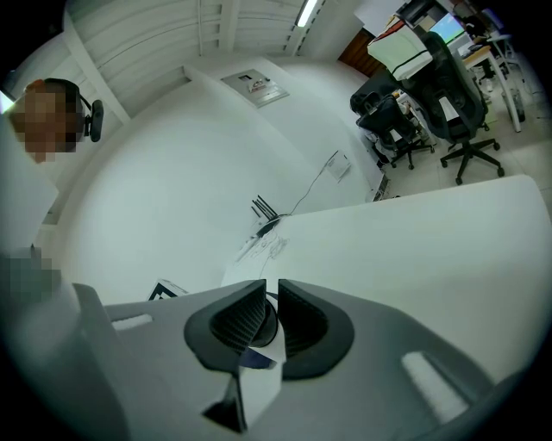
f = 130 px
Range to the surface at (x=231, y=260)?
983 mm or so.
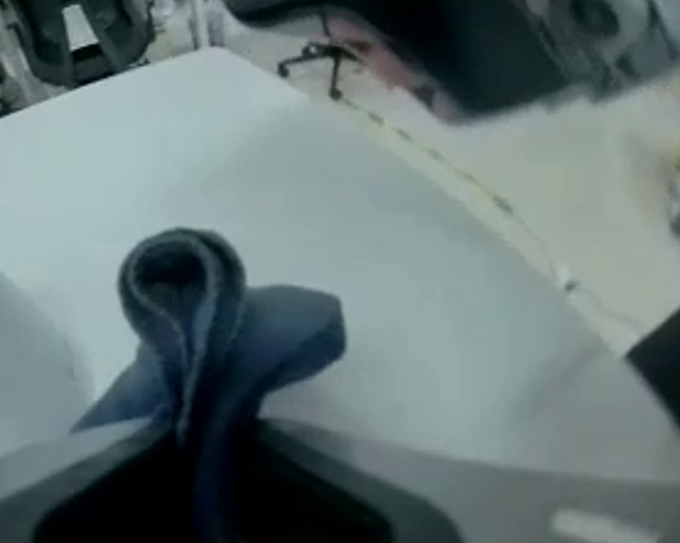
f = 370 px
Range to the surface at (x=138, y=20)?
1032 mm or so.
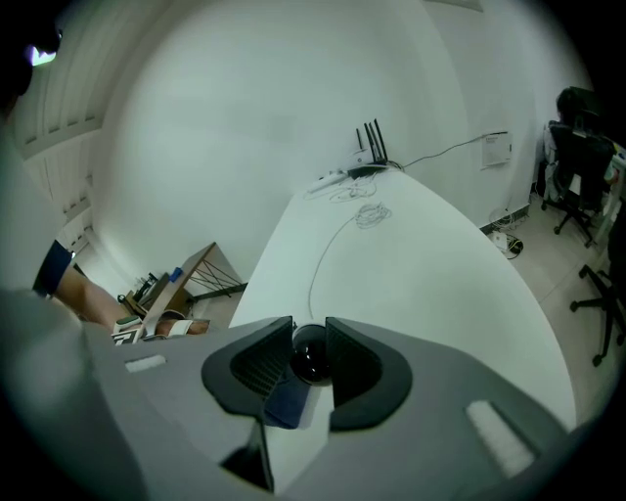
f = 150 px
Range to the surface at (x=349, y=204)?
504 mm or so.
